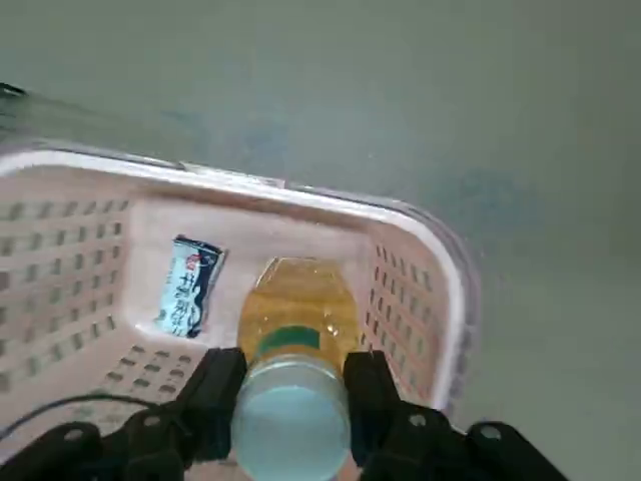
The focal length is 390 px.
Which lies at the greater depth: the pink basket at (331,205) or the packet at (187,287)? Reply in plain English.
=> The packet, it's more distant.
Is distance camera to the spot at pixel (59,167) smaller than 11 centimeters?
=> no
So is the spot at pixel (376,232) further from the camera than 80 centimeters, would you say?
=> no
